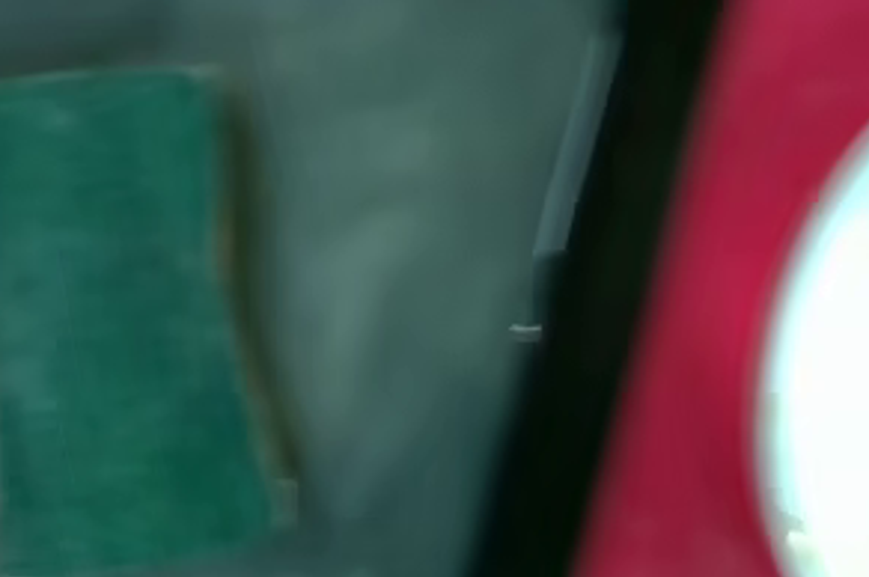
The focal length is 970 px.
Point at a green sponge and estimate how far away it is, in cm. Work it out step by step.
Pixel: (63, 165)
Endpoints: (49, 75), (130, 568)
Size in pixels = √((130 − 49)² + (568 − 75)²) = 500 px
Actual size ≈ 8.9 cm
Depth = focal length × actual size / size in pixels = 970 × 8.9 / 500 = 17.3 cm
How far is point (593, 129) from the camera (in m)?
0.219
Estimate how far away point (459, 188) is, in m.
0.214
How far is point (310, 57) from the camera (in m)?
0.202
